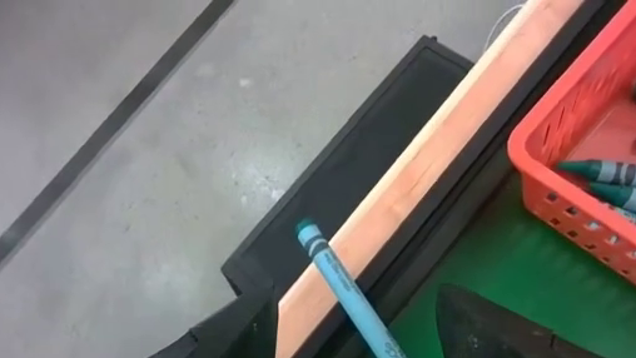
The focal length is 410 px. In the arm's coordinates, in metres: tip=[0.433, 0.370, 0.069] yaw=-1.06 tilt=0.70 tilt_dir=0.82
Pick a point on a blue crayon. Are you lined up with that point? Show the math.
Blue crayon: at (358, 312)
Spot straight below the gripper: (377, 314)
Error right in the picture ≈ -0.006 m
Error up in the picture ≈ 0.001 m
Picture right, in the arm's axes = (cos(yaw), sin(yaw)) = (cos(-1.06), sin(-1.06)) = (0.489, -0.872)
Picture up, in the arm's axes = (-sin(yaw), cos(yaw)) = (0.872, 0.489)
Move = error right · picture right + error up · picture up = -0.006 · (0.489, -0.872) + 0.001 · (0.872, 0.489) = (-0.002, 0.006) m
New position = tip + move = (0.433, 0.370) + (-0.002, 0.006) = (0.431, 0.376) m
Distance to move = √((-0.002)² + 0.006²) = 0.006 m
Lined up (within 0.02 m)? 0.006 < 0.02, so yes
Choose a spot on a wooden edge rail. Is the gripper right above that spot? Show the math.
Wooden edge rail: at (420, 163)
Spot straight below the gripper: (377, 314)
Error right in the picture ≈ 0.020 m
Error up in the picture ≈ 0.068 m
Picture right, in the arm's axes = (cos(yaw), sin(yaw)) = (cos(-1.06), sin(-1.06)) = (0.489, -0.872)
Picture up, in the arm's axes = (-sin(yaw), cos(yaw)) = (0.872, 0.489)
Move = error right · picture right + error up · picture up = 0.020 · (0.489, -0.872) + 0.068 · (0.872, 0.489) = (0.069, 0.016) m
New position = tip + move = (0.433, 0.370) + (0.069, 0.016) = (0.502, 0.386) m
Distance to move = √(0.069² + 0.016²) = 0.071 m
Lined up (within 0.02 m)? 0.071 ≥ 0.02, so no
